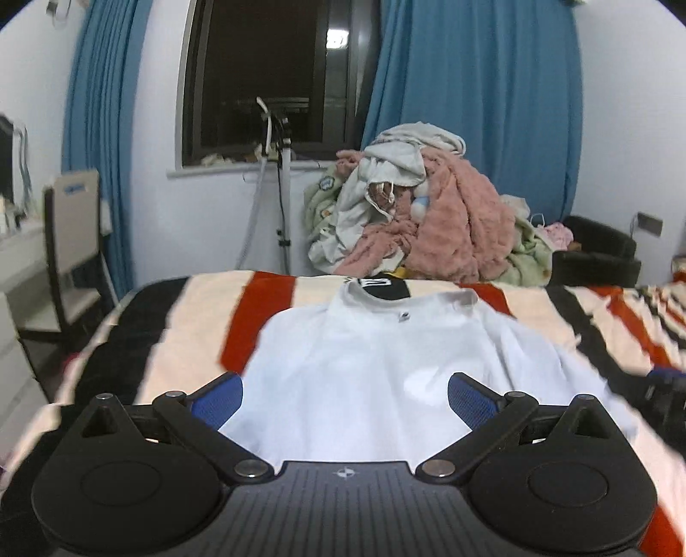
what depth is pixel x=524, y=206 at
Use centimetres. Around 146.7 centimetres.
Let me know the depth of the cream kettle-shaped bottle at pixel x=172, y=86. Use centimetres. I can't tell, because I don't see any cream kettle-shaped bottle.
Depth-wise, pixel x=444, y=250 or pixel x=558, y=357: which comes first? The closer one is pixel x=558, y=357.
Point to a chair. x=70, y=240
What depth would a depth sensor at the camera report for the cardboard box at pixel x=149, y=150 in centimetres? No cardboard box in view, so I can't say.
